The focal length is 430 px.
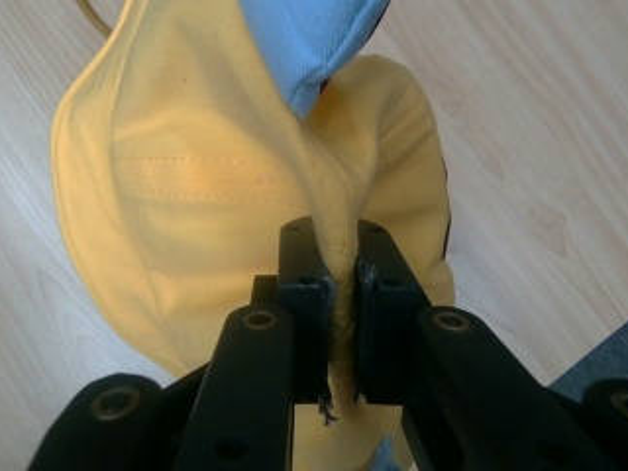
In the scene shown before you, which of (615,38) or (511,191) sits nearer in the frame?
(511,191)

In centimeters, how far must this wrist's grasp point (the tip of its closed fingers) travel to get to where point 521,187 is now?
23.6

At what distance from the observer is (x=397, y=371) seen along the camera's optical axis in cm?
8.1

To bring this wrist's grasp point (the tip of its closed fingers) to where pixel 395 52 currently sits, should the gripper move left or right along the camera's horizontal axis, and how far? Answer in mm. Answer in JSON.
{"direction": "right", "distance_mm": 54}

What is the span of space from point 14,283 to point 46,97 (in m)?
0.118

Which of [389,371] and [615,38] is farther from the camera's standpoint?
[615,38]

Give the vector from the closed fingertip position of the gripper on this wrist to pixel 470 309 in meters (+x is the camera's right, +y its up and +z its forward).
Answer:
(0.100, -0.042, 0.174)

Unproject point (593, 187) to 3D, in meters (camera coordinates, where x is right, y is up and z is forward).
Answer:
(0.194, 0.034, 0.307)

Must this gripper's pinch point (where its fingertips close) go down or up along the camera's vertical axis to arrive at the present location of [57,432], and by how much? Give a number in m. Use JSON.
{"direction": "down", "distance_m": 0.018}

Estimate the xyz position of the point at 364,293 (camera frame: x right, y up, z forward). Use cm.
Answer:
(0.9, -1.1, 8.2)

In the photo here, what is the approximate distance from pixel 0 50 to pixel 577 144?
1.278ft

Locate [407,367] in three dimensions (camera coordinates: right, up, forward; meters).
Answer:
(0.017, -0.025, 0.081)

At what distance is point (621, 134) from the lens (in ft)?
1.031

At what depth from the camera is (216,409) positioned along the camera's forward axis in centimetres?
5.2

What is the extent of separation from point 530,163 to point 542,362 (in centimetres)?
13.4

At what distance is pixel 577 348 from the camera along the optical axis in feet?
0.967

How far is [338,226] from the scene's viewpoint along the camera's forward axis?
0.301 feet

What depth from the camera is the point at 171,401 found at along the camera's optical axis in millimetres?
62

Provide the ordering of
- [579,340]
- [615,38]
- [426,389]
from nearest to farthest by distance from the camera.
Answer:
[426,389]
[579,340]
[615,38]

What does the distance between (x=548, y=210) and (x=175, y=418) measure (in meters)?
0.302

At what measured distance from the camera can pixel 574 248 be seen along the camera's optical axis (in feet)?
0.988

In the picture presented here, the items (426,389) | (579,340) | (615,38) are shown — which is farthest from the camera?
(615,38)

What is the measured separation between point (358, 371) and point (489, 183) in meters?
0.246

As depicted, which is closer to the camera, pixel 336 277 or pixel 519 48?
pixel 336 277

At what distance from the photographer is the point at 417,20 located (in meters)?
0.300

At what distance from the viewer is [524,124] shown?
0.304 m

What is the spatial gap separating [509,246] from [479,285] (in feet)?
0.112
